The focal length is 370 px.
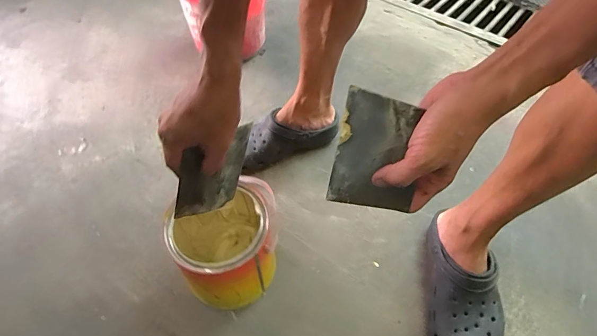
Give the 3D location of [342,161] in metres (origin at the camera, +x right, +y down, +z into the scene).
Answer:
(0.046, -0.006, 0.387)

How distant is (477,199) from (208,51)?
0.464 meters

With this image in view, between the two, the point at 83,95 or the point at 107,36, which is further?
the point at 107,36

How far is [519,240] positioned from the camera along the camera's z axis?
726mm

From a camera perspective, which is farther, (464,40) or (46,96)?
(464,40)

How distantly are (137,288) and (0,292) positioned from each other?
9.17 inches

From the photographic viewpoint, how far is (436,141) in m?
0.319

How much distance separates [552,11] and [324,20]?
0.377 metres

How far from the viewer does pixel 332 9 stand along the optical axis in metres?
0.589

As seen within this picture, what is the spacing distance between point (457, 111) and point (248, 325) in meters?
0.490

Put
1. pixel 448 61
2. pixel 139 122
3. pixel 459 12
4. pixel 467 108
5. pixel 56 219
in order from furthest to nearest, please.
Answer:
pixel 459 12
pixel 448 61
pixel 139 122
pixel 56 219
pixel 467 108

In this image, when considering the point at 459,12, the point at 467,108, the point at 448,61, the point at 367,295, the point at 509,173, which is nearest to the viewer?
the point at 467,108

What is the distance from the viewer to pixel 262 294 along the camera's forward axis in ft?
2.086

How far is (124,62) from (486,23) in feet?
3.718

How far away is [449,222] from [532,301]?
0.199 m

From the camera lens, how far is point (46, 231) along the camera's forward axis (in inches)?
28.18

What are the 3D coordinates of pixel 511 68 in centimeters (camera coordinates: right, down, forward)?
(16.9, -7.9, 29.5)

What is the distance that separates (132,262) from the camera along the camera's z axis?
2.227 ft

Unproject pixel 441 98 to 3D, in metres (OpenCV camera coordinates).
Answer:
(0.127, -0.061, 0.328)

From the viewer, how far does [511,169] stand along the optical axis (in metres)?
0.509

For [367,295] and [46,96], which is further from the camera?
[46,96]

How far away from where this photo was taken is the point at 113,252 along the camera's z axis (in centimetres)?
69.1

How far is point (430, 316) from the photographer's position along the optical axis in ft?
2.032
